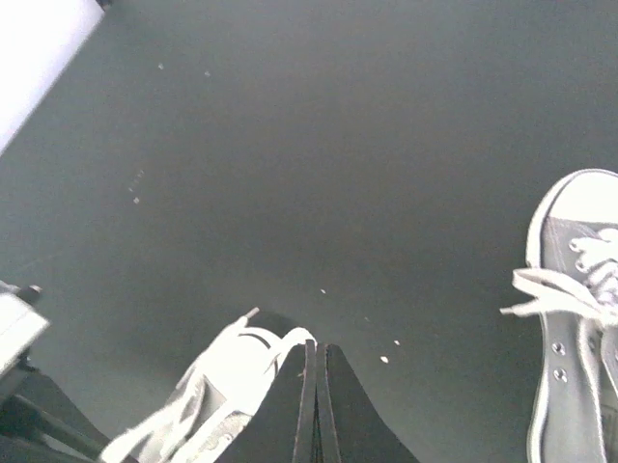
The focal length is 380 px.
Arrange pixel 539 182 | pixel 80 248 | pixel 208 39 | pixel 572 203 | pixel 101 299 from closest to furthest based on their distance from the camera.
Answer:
1. pixel 572 203
2. pixel 539 182
3. pixel 101 299
4. pixel 80 248
5. pixel 208 39

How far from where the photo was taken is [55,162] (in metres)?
0.515

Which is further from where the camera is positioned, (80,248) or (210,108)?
(210,108)

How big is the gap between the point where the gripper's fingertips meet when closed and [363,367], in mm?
238

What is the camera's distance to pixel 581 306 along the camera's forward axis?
242 millimetres

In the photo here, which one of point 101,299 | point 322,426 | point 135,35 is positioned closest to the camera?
point 322,426

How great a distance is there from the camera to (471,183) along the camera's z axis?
0.362m

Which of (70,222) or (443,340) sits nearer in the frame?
(443,340)

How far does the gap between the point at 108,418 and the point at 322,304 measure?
0.737 feet

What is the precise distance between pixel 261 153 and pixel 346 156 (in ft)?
0.326

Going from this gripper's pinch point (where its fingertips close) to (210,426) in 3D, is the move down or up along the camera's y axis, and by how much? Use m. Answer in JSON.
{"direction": "down", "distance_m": 0.109}

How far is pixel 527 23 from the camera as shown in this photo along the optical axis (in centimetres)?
42.8

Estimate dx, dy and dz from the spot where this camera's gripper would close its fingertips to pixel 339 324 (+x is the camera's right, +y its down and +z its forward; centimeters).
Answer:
(2.8, 4.8, 23.9)

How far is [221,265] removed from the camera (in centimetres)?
38.7

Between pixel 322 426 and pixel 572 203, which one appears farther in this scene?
pixel 572 203

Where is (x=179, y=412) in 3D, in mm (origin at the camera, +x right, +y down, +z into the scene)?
(-98, 140, 291)

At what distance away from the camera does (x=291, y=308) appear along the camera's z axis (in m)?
0.352

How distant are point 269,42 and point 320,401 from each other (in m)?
0.534

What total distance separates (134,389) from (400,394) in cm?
24.3

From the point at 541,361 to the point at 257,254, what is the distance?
0.261 m

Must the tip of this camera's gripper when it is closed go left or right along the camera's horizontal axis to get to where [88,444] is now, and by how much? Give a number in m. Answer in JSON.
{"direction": "left", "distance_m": 0.121}

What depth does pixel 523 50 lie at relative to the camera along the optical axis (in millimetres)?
413

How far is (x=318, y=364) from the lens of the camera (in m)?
0.084

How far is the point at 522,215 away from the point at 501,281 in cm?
6.7

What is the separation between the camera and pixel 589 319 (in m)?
0.254

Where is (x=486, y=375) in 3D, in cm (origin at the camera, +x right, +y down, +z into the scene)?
(14.1, 11.2, 29.2)

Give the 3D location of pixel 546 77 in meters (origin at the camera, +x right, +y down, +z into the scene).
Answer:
(0.253, -0.163, 0.393)
